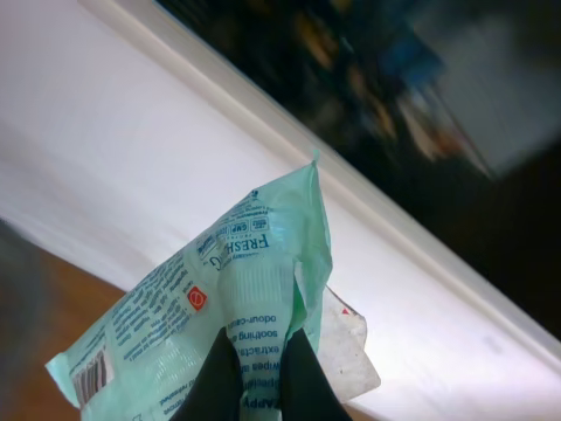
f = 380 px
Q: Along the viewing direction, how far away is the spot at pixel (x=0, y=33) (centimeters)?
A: Depth: 36.3 centimeters.
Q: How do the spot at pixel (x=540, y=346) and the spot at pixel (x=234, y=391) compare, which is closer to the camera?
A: That's the spot at pixel (x=234, y=391).
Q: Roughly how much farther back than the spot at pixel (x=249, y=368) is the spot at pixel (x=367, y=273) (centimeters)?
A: Close to 48.3 centimeters.
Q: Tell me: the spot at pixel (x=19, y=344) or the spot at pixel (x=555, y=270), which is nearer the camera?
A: The spot at pixel (x=19, y=344), by the look of it.
